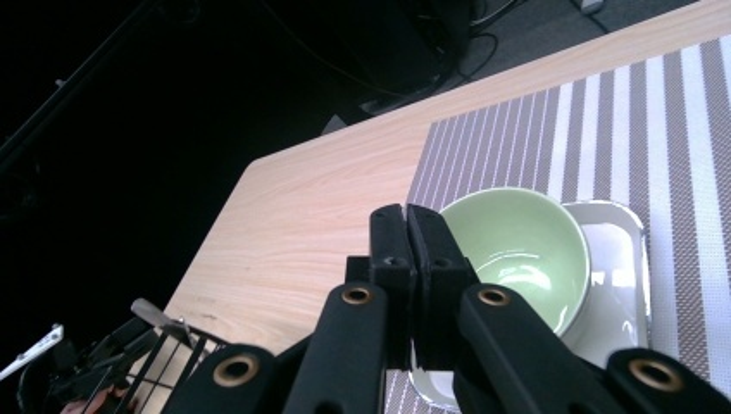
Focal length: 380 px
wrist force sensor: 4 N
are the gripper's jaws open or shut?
shut
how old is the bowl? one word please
unknown
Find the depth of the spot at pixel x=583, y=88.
0.346 meters.
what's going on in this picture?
a black gripper is held over a wooden table where a light green bowl sits on a white tray, on top of a striped placemat.
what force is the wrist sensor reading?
4 N
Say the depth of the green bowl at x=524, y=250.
0.266 meters.
